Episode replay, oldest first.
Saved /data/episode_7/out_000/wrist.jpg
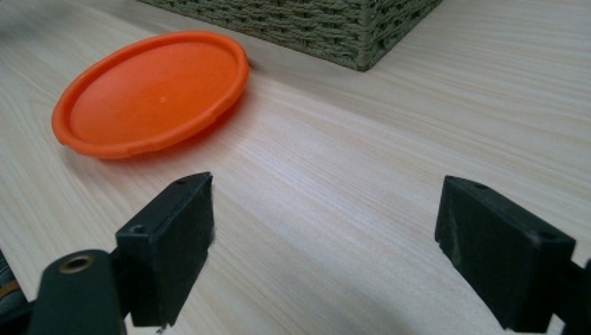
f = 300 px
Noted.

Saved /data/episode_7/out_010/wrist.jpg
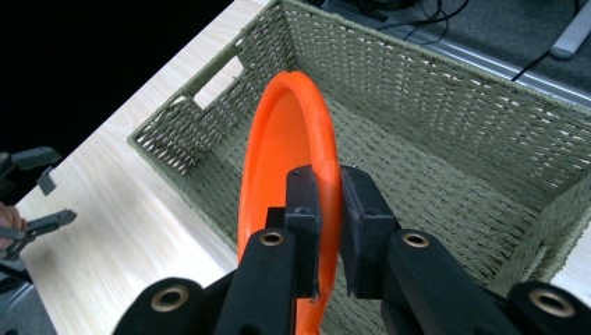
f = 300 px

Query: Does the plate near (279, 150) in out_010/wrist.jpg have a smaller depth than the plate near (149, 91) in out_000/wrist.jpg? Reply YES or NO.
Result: YES.
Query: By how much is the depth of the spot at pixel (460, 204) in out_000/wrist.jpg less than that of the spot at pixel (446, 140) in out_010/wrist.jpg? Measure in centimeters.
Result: 28.3
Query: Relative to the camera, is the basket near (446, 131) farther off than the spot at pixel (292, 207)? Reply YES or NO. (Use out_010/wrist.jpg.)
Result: YES.
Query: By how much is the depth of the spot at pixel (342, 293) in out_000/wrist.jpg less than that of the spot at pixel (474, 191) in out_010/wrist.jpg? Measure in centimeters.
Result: 19.7
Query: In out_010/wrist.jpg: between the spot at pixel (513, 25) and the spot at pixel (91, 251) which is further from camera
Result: spot at pixel (513, 25)
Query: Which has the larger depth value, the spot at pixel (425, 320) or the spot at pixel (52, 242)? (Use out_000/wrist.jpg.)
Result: spot at pixel (52, 242)
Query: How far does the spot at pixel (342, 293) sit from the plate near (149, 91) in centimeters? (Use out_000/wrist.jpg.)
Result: 21.9
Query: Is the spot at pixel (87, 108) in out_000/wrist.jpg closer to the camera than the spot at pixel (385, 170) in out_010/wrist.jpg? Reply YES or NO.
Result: YES.
